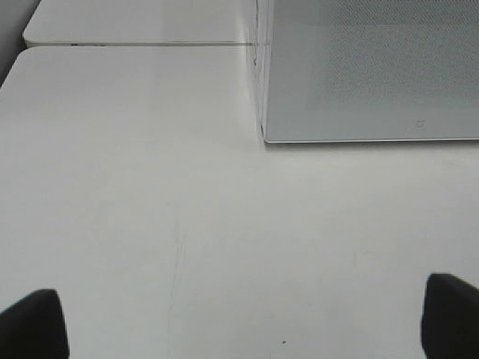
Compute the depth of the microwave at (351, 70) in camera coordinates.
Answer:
463 mm
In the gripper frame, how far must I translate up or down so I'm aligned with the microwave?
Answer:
33 mm up
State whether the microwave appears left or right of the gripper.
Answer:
right
